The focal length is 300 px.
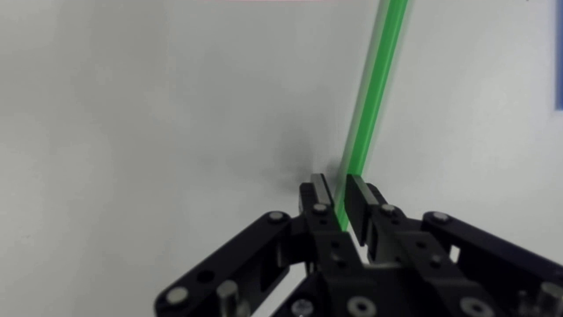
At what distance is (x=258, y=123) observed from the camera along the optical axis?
16.8cm

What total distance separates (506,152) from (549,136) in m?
0.023

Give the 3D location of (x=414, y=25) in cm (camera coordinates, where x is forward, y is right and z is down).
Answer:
(15.1, 6.9, -6.6)

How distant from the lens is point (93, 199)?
184mm

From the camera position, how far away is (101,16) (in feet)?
0.496

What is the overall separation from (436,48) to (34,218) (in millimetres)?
253

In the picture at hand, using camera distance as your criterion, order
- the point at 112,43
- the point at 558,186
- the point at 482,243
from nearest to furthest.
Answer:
the point at 482,243 < the point at 112,43 < the point at 558,186

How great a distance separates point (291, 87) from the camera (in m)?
0.161

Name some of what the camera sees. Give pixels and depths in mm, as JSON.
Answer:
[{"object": "green straw", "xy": [376, 88], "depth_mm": 159}]

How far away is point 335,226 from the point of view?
0.113m

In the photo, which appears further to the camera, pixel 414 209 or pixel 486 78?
pixel 414 209

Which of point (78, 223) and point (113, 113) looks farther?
point (78, 223)

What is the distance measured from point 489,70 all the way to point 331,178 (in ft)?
0.328

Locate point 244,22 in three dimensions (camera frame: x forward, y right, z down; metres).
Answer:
(0.152, -0.016, -0.068)

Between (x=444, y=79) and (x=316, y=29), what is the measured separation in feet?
0.237

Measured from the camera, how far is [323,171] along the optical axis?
17.6 centimetres

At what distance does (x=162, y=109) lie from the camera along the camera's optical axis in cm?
16.6

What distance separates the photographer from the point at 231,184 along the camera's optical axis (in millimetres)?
179
